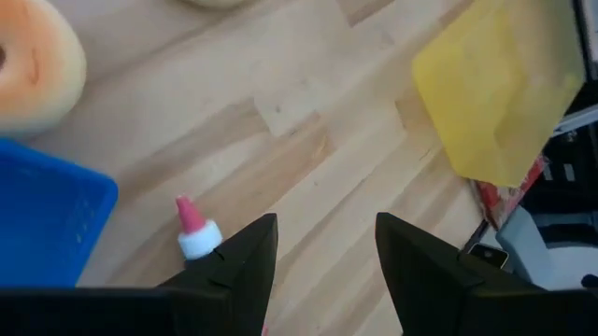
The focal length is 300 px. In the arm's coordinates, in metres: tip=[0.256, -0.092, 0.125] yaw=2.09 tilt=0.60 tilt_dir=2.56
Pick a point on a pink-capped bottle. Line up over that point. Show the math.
Pink-capped bottle: pixel (192, 229)
Going straight down, the gripper lands at: (218, 182)
Gap right in the image ≈ -0.026 m
Gap up in the image ≈ -0.027 m
Image right, in the arm's axes = (cos(yaw), sin(yaw)) = (cos(2.09), sin(2.09)) = (-0.496, 0.868)
Image up, in the arm's axes = (-sin(yaw), cos(yaw)) = (-0.868, -0.496)
Move = gap right × image right + gap up × image up = -0.026 × (-0.496, 0.868) + (-0.027) × (-0.868, -0.496) = (0.036, -0.009) m
Target = tip + move = (0.256, -0.092) + (0.036, -0.009) = (0.292, -0.101) m
Length of the move = √(0.036² + (-0.009)²) = 0.037 m
Already lined up (within 0.02 m)? 0.037 ≥ 0.02, so no
